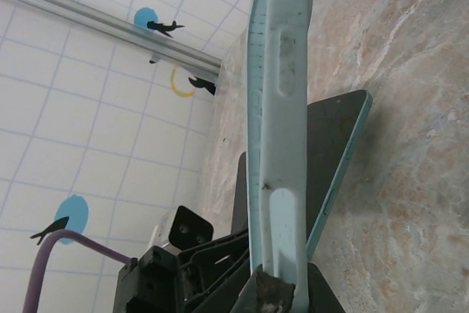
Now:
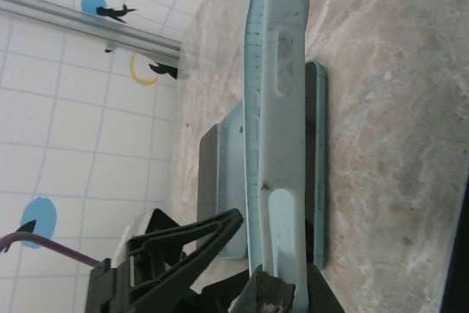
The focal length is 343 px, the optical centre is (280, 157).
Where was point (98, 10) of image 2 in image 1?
[149, 23]
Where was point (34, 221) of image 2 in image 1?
[67, 218]
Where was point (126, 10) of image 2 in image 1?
[175, 25]
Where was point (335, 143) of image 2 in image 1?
[392, 173]
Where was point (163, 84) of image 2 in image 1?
[200, 97]
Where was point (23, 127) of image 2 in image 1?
[67, 126]
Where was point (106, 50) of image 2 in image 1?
[151, 61]
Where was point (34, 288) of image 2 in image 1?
[60, 283]
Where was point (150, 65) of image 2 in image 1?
[189, 78]
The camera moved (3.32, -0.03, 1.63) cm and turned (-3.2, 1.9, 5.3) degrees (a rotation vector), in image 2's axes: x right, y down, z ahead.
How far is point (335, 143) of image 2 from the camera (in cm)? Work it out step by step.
Match in image 1: (392, 173)
Lens distortion: small
With the camera's turn undone = (392, 173) rotated by (3.2, -1.9, -5.3) degrees = (380, 144)
Parallax in x = 380 − 335 = 45 px
Pixels from centre = 380 − 280 = 100 px
Depth = (focal length × move right − pixels from centre × move ahead) / parallax = (343 × 3.32 − 100 × 1.63) / 45 = (1138.76 − 163) / 45 = 975.76 / 45 = 21.7 cm
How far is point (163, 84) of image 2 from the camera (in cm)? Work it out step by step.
Match in image 1: (200, 97)
Lens distortion: small
With the camera's turn undone = (200, 97) rotated by (3.2, -1.9, -5.3) degrees = (181, 85)
Parallax in x = 181 − 163 = 18 px
Pixels from centre = 181 − 280 = -99 px
Depth = (focal length × move right − pixels from centre × move ahead) / parallax = (343 × 3.32 − (-99) × 1.63) / 18 = (1138.76 − (-161.37)) / 18 = 1300.13 / 18 = 72.2 cm
